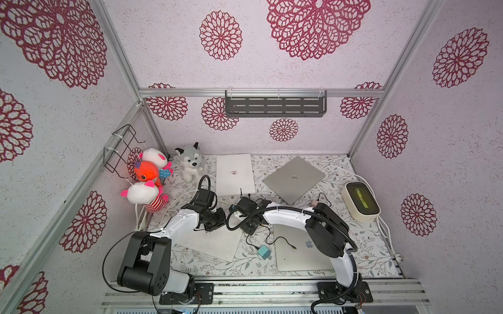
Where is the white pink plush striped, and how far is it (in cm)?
(148, 193), 82.1 cm
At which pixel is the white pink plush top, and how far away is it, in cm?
(154, 155), 95.2 cm
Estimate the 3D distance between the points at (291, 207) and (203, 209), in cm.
29.7
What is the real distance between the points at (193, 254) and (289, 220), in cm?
49.2
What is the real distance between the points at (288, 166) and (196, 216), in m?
0.714
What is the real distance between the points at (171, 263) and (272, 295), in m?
0.437
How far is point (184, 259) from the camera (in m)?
0.838
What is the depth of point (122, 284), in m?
0.436
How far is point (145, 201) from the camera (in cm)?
83.2
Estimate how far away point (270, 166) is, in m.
1.184
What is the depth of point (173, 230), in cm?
51.1
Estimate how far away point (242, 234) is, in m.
0.903
